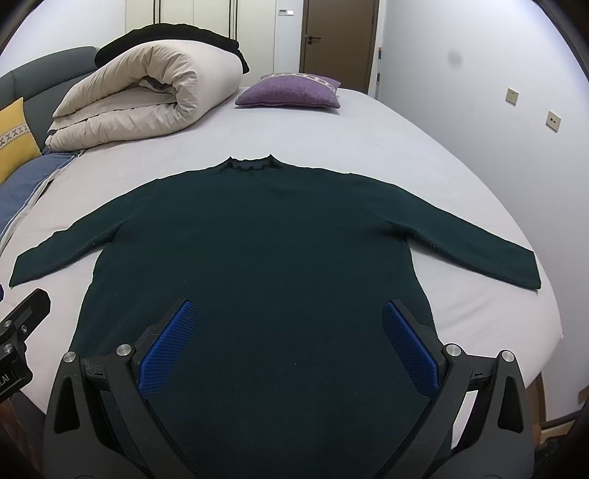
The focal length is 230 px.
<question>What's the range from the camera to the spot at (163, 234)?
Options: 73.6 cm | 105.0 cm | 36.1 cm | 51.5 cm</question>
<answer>36.1 cm</answer>
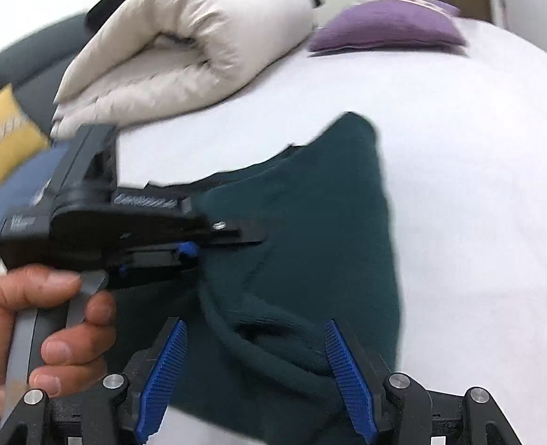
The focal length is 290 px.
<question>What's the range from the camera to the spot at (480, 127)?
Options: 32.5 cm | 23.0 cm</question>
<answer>32.5 cm</answer>
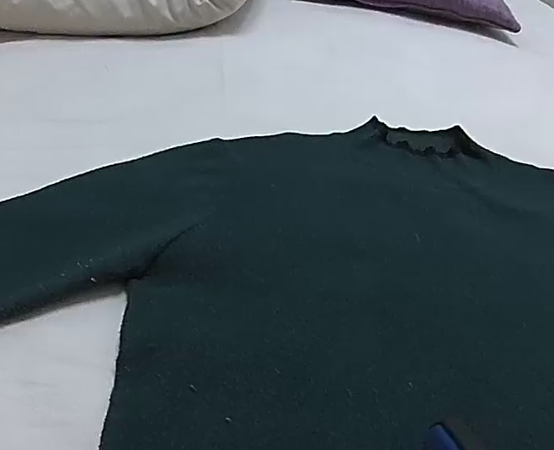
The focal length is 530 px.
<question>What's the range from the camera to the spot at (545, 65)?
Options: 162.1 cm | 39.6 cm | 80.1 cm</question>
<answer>80.1 cm</answer>
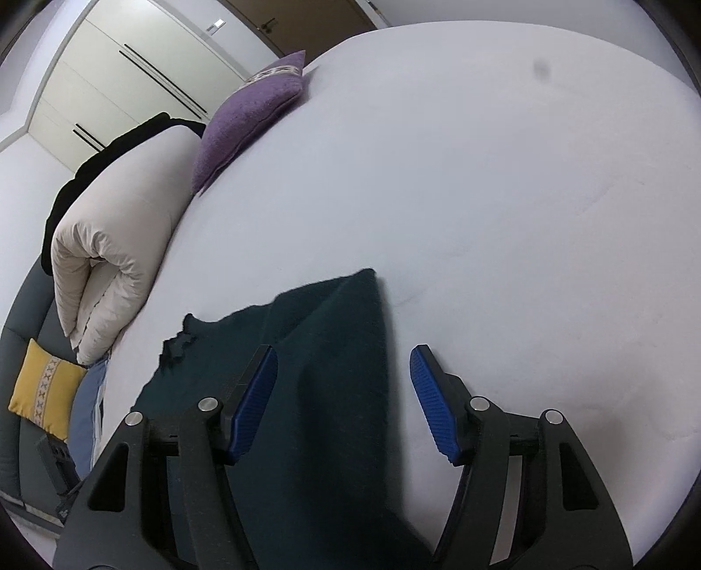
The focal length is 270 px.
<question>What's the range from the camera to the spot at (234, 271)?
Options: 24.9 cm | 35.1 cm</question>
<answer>35.1 cm</answer>
